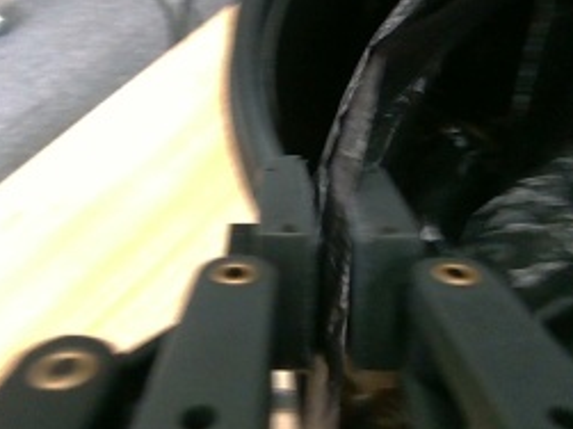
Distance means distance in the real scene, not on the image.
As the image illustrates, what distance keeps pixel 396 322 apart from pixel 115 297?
0.347 meters

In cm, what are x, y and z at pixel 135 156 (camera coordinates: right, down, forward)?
(-13.8, -5.3, 45.5)

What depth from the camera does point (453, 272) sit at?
0.079m

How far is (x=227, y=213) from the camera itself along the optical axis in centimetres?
42.4

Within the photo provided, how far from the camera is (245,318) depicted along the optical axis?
0.068 m

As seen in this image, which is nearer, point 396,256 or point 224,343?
point 224,343

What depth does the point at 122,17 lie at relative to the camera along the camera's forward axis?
144.9 centimetres

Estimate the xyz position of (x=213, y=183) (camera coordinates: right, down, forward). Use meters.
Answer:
(-0.065, -0.027, 0.438)

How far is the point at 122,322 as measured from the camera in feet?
1.257

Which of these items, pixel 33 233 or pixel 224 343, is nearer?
pixel 224 343

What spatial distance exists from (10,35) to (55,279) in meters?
1.324

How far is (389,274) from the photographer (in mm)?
84

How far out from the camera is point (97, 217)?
0.427m

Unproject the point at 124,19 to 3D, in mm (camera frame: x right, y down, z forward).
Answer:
(-474, -570, 1442)

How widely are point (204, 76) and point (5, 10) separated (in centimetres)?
132.5

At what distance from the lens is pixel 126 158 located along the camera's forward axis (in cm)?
45.4

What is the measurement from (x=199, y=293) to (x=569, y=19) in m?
0.237

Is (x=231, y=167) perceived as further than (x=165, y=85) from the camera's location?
No

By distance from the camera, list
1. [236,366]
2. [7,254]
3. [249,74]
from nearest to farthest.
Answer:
[236,366] < [249,74] < [7,254]

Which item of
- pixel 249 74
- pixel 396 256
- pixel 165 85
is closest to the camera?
pixel 396 256

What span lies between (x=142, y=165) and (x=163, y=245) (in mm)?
85

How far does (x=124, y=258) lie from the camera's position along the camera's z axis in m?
0.408
